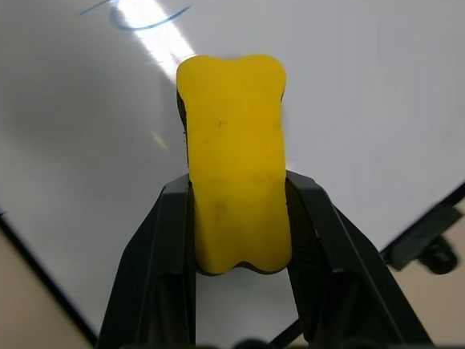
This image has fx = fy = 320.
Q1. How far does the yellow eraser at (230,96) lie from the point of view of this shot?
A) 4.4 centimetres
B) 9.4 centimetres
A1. B)

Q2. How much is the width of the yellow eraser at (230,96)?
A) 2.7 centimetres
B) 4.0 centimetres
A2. A)

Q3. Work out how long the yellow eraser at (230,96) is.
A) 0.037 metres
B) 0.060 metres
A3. B)

